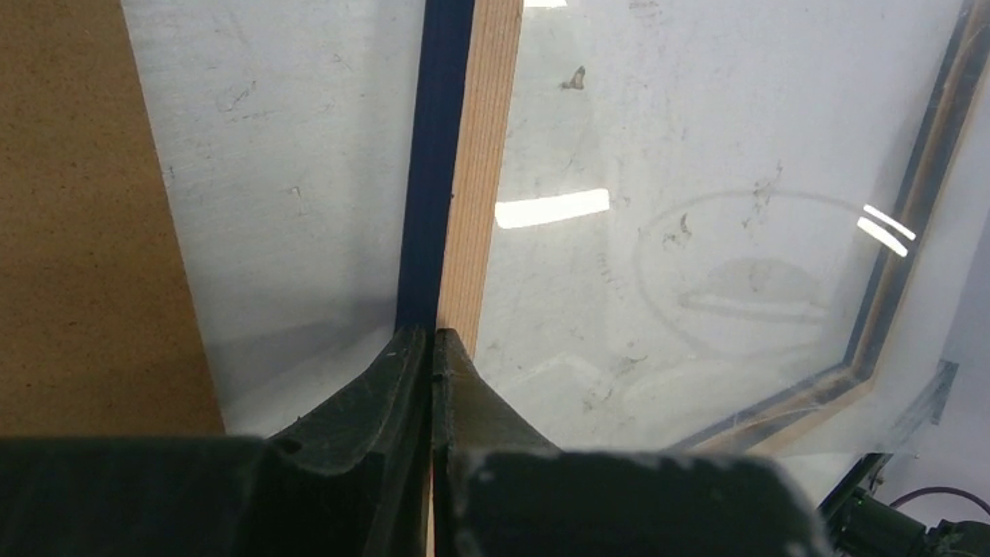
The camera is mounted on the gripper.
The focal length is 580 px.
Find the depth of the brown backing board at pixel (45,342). Approximately 108mm
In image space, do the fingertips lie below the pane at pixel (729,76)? Yes
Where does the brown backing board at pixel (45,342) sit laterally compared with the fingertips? Left 71mm
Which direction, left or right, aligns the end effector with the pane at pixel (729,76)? Right
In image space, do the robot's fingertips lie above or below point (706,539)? Above
